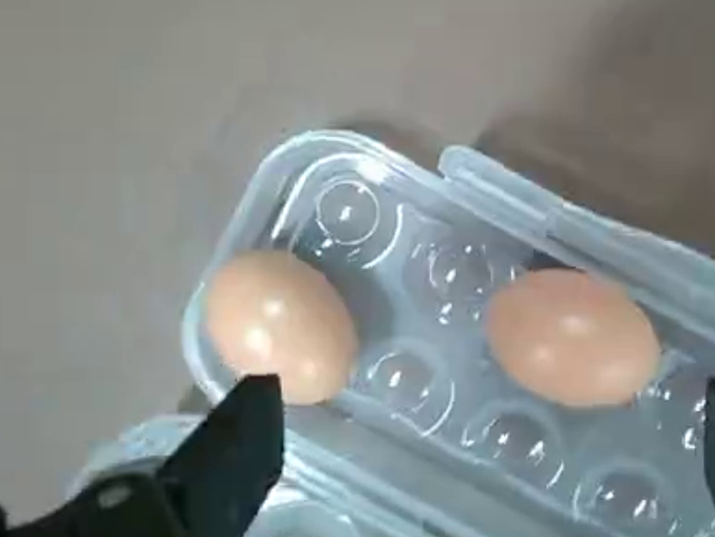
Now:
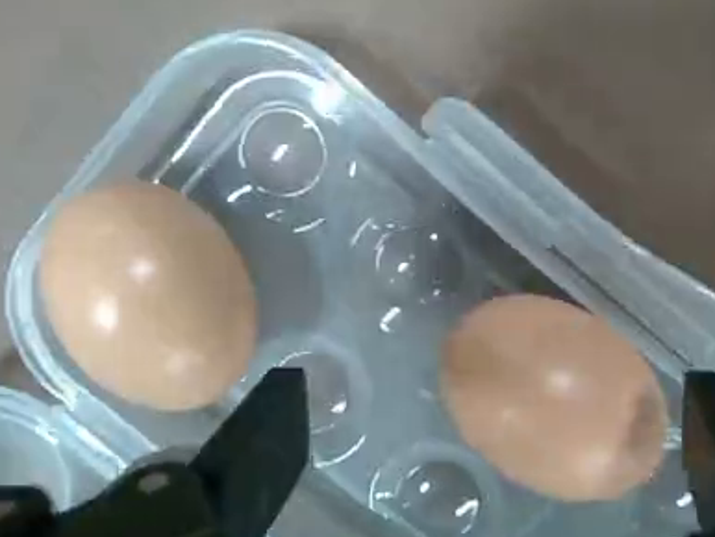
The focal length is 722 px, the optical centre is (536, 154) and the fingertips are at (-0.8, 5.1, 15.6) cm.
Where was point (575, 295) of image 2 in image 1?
[573, 265]
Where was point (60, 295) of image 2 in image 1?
[223, 337]
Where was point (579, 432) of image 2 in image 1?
[593, 355]
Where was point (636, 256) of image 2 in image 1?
[608, 227]
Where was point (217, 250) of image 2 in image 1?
[320, 288]
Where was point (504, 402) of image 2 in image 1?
[537, 349]
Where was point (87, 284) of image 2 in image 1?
[241, 325]
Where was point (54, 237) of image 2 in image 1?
[212, 298]
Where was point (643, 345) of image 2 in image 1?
[629, 289]
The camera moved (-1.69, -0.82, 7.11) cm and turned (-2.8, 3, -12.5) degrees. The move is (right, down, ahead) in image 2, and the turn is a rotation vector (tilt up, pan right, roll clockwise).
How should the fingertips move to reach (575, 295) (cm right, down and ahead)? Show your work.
In image 1: (573, 265)
Lens distortion: small
With the camera's turn undone = (573, 265) rotated by (2.8, -3, 12.5) degrees = (514, 231)
Shift in y = 231 - 295 = -64 px
Pixels from centre = 231 - 154 = 77 px
Depth = (focal length * move down - pixels from centre * move ahead) / shift = (722 * (-0.82) - 77 * 7.11) / (-64) = (-592.04 - 547.47) / (-64) = -1139.51 / (-64) = 17.8 cm
Right of the camera = (x - centre x) * depth / focal length = (575 - 536) * 17.8 / 722 = 1.0 cm
Down from the camera = (y - centre y) * depth / focal length = (295 - 154) * 17.8 / 722 = 3.5 cm
From the fingertips = (right, down, depth) - fingertips = (1.0, 3.5, 17.8) - (-0.8, 5.1, 15.6) = (1.8, -1.6, 2.2) cm
If I closed now, would that point be between the fingertips? no
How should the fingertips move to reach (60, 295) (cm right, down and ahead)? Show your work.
In image 1: (223, 337)
Lens distortion: small
With the camera's turn undone = (223, 337) rotated by (2.8, -3, 12.5) degrees = (151, 227)
Shift in x = 151 - 60 = 91 px
Pixels from centre = 151 - 536 = -385 px
Depth = (focal length * move right - pixels from centre * move ahead) / shift = (722 * (-1.69) - (-385) * 7.11) / 91 = (-1220.18 - (-2737.35)) / 91 = 1517.17 / 91 = 16.7 cm
Right of the camera ≈ -11.2 cm
Down from the camera ≈ 3.3 cm
From the fingertips = (right, down, depth) - fingertips = (-11.2, 3.3, 16.7) - (-0.8, 5.1, 15.6) = (-10.4, -1.8, 1.1) cm
If I closed now, would that point be between the fingertips? no
